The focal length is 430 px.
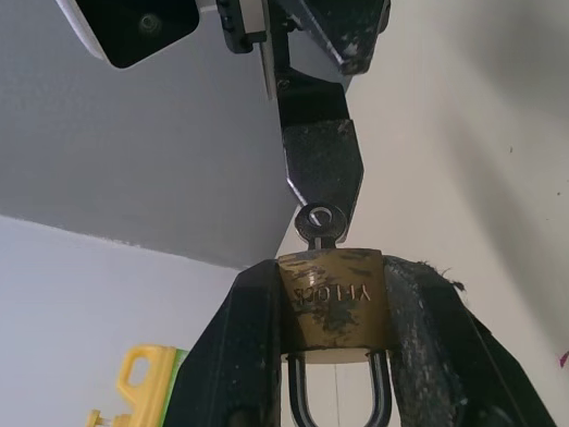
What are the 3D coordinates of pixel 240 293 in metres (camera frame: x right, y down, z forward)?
(-0.008, 0.015, 0.078)

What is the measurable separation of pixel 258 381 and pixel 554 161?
17.1 cm

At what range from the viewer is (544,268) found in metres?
0.167

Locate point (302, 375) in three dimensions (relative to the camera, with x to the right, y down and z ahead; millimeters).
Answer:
(4, 34, 88)

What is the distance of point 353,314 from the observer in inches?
3.32

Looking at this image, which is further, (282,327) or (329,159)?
(329,159)

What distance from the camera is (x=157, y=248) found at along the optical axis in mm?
902

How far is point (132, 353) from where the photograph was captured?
0.625 metres

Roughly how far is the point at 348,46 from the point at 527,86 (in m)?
0.169

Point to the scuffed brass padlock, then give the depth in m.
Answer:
(330, 315), 0.085 m

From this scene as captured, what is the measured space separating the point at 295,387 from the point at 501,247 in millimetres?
148

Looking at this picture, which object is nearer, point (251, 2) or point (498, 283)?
point (251, 2)

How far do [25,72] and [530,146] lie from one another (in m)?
0.623

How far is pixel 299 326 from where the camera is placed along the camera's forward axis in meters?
0.085

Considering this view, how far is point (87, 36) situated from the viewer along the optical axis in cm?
14.3

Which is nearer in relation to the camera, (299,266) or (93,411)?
(299,266)

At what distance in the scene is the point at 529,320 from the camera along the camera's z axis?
0.548 ft

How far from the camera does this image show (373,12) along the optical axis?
77 millimetres
